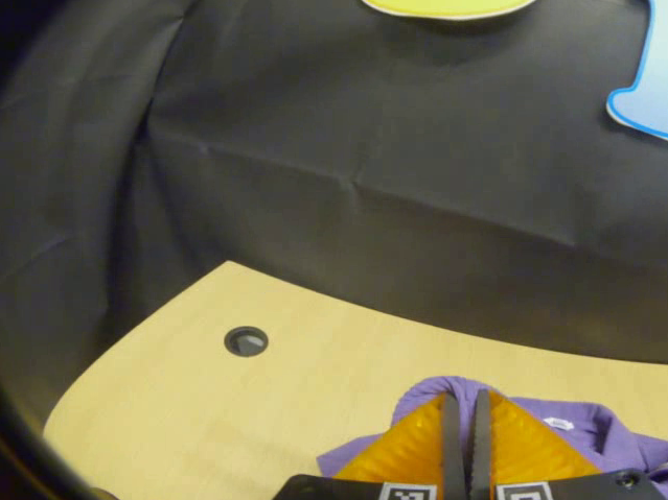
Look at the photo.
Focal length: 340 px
Operator: What distance is the spot at column 220, row 360 from the camera at? Use a full sentence.
Robot: The picture puts the spot at column 220, row 360 at a depth of 15 in.
Operator: From the camera, how far is the spot at column 531, row 221? Use a full sentence.
Robot: The camera sees the spot at column 531, row 221 at a depth of 14 in.
Operator: How far is the spot at column 345, row 231 away from the table at column 215, row 422? Use a full sentence.
Robot: As the crow flies, the spot at column 345, row 231 to the table at column 215, row 422 is 14 in.
Operator: The spot at column 252, row 352 nearer to the lens than the spot at column 269, row 126?
Robot: yes
